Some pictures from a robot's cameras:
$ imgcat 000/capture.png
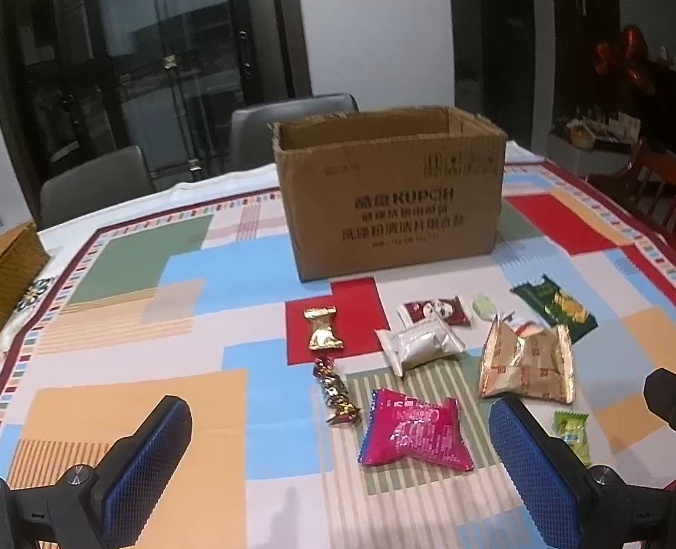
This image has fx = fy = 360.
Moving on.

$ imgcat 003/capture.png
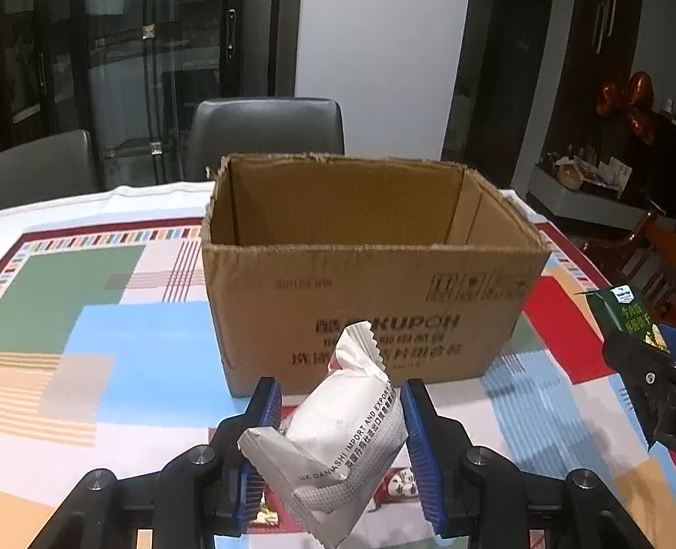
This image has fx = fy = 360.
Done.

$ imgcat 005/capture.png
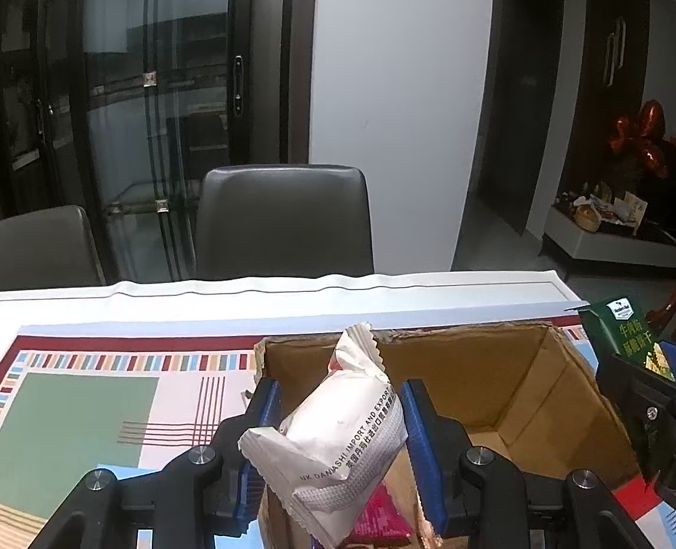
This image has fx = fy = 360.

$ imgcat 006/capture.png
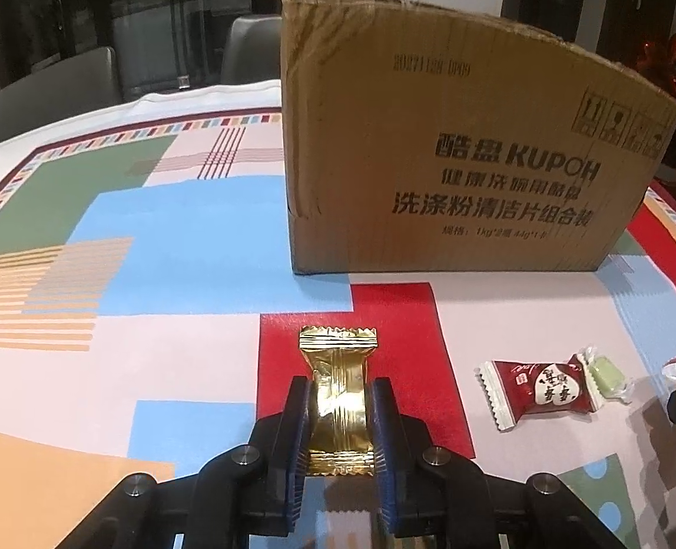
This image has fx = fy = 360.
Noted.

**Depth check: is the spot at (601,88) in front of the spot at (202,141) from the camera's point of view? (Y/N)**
Y

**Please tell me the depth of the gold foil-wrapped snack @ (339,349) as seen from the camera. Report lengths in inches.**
5.1 in

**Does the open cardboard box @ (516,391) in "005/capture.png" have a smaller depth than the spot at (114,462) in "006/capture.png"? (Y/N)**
N

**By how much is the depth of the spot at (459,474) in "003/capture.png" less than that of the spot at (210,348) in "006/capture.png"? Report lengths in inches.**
4.1 in

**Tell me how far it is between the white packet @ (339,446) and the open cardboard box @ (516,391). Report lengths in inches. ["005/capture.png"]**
10.8 in

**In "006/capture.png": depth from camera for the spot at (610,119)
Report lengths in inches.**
5.4 in

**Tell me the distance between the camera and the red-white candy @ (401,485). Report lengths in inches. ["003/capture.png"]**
8.3 in

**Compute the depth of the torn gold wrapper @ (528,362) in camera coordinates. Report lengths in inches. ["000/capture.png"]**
9.4 in

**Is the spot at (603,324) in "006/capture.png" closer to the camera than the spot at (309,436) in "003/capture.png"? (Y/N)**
N

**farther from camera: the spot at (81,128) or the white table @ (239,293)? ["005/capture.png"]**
the spot at (81,128)

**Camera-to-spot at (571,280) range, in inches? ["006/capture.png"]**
8.7 in

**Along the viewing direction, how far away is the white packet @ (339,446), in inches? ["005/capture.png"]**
3.5 in

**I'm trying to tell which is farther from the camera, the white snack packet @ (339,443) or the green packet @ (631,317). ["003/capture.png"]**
the green packet

